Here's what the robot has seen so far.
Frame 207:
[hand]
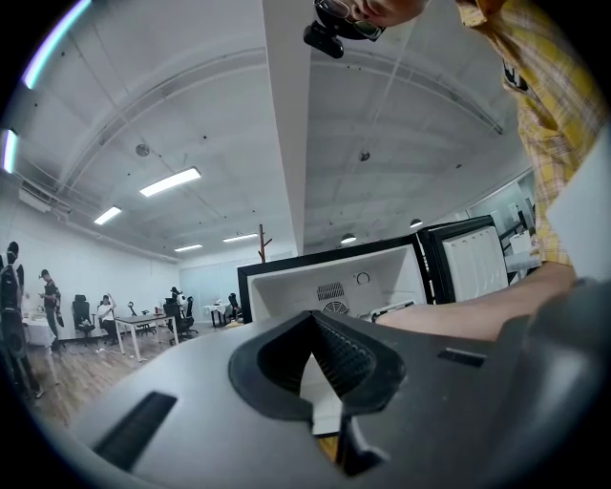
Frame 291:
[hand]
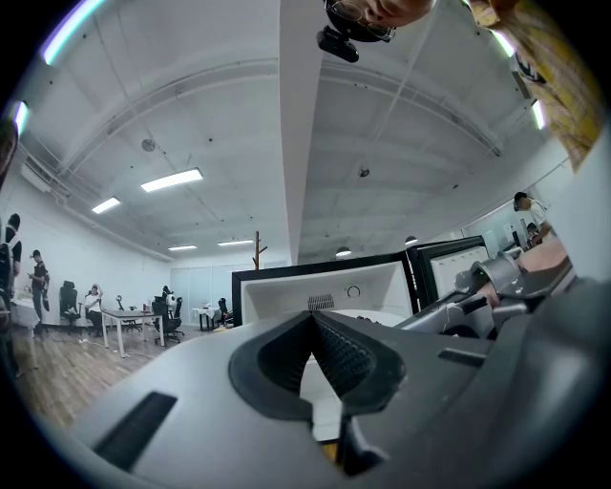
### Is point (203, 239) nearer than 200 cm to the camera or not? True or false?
False.

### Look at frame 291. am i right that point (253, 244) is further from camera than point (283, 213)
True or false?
True.

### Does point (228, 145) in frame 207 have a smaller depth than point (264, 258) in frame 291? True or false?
True.

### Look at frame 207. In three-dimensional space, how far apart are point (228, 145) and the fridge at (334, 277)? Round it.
280 cm.

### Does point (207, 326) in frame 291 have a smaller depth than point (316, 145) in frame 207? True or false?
False.

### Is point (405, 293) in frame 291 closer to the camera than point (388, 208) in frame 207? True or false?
True.

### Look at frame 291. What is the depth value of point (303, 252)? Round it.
562 cm.

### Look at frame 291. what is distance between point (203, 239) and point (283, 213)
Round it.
339 cm.

